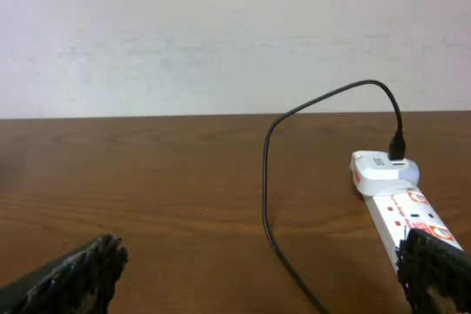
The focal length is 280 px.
Input: If you kept only the pixel columns with index below width / 2, would the white adapter located at (x=380, y=170) still be visible?
Output: No.
Input: Asked which side of the white adapter located at (x=380, y=170) the charger located at (x=264, y=174) is on, which answer would be the truth, right or left?
Output: Left.
